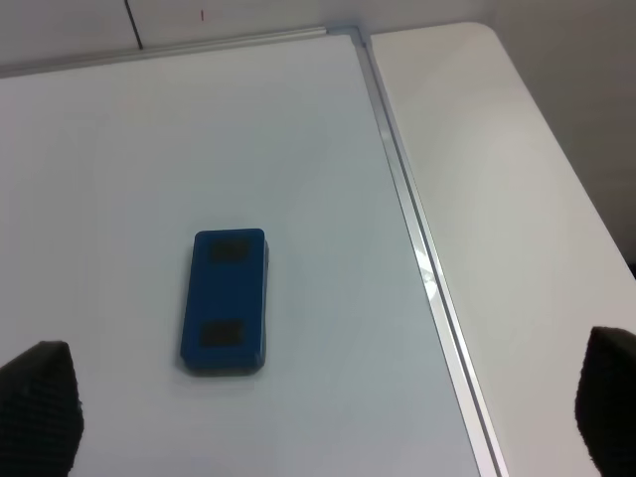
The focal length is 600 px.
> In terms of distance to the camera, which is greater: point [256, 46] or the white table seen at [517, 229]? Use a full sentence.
Between the white table seen at [517, 229] and point [256, 46], the one that lies farther from the camera is point [256, 46].
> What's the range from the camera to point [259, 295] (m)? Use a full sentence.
Seen from the camera, point [259, 295] lies at a depth of 0.434 metres.
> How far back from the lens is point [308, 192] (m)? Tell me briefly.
Point [308, 192] appears at a camera distance of 0.532 metres.
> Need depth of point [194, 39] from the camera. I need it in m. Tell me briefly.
Point [194, 39] is at a depth of 0.678 metres.
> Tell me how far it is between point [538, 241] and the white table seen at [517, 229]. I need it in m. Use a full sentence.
Point [538, 241] and the white table seen at [517, 229] sit about 0.020 metres from each other.
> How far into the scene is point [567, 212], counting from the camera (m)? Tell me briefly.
Point [567, 212] lies at roughly 0.515 metres from the camera.
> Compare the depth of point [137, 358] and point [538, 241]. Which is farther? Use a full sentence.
Seen from the camera, of point [137, 358] and point [538, 241] the further one is point [538, 241].
